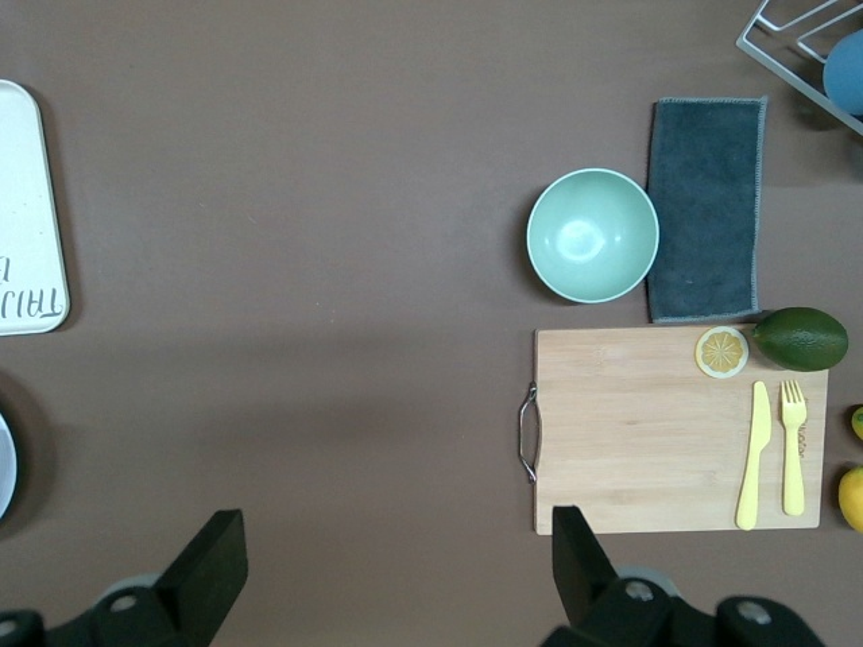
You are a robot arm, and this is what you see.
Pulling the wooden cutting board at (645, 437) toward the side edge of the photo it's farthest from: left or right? left
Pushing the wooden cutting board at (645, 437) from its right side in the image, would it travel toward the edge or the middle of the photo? the middle
